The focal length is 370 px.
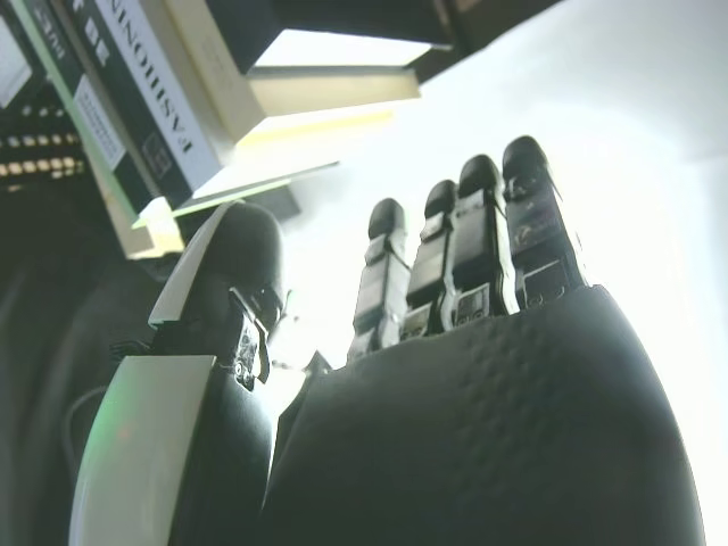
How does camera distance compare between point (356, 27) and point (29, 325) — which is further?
point (29, 325)

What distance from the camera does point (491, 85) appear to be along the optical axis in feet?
1.355

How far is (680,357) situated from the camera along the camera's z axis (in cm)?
44.8

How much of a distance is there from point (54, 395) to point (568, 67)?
43.79 inches

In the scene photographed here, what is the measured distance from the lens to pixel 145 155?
0.232 metres

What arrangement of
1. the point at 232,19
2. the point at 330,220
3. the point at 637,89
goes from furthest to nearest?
1. the point at 330,220
2. the point at 637,89
3. the point at 232,19

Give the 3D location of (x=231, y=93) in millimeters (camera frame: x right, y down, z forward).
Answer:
(-78, -98, 186)

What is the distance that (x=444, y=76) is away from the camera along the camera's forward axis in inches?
17.17

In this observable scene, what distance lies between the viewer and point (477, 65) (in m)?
0.412

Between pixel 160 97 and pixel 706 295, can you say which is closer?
pixel 160 97

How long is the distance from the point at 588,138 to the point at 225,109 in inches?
14.08

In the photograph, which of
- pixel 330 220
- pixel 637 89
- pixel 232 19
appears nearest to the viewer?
pixel 232 19

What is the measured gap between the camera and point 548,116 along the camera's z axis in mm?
399

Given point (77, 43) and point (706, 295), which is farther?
point (706, 295)

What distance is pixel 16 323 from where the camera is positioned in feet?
2.438

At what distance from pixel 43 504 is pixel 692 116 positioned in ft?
4.252

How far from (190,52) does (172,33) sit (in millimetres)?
13

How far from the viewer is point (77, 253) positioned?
818 mm

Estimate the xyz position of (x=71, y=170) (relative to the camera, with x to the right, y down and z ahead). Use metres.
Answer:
(-0.465, -0.176, 0.539)

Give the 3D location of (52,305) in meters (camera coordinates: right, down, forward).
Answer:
(-0.724, 0.034, 0.793)

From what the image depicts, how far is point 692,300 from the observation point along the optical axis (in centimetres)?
41.0

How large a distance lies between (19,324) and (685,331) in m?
1.145

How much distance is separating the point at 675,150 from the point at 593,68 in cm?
11.1
